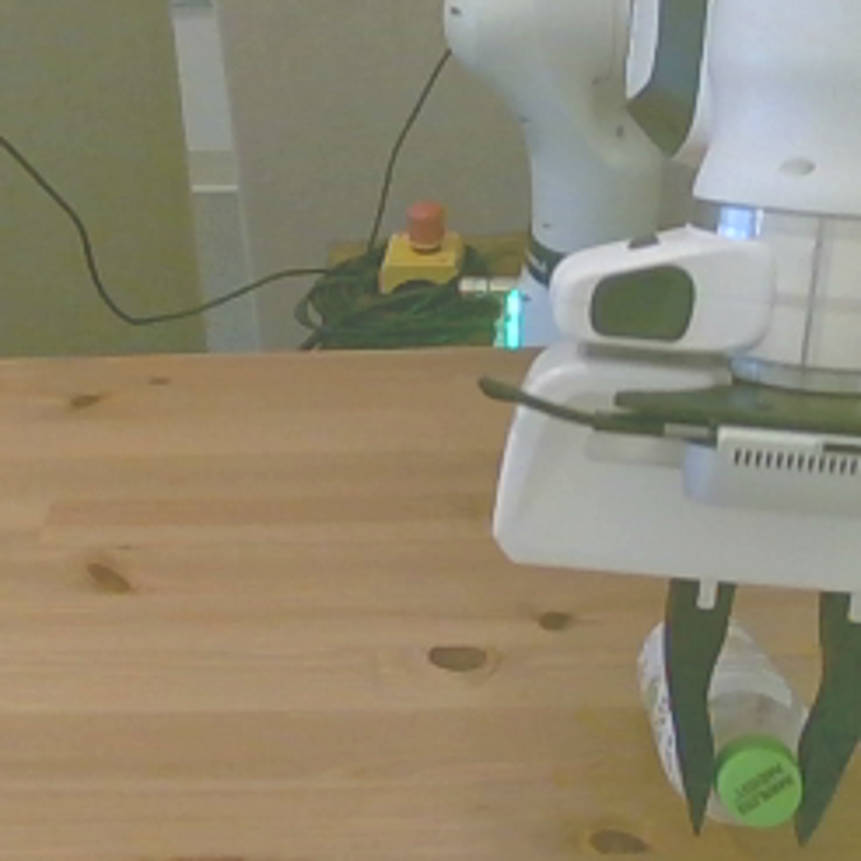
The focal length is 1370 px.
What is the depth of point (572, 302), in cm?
42.8
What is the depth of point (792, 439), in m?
0.45
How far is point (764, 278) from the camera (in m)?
0.41
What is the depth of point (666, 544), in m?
0.46
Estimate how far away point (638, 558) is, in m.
0.46
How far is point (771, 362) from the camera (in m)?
0.42
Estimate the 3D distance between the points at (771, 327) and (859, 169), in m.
0.05
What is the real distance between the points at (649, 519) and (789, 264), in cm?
9.8
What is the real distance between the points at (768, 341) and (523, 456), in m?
0.09
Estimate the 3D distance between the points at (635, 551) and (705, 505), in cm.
2.8
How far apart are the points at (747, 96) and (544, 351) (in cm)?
10.1
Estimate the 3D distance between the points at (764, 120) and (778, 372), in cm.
7.7
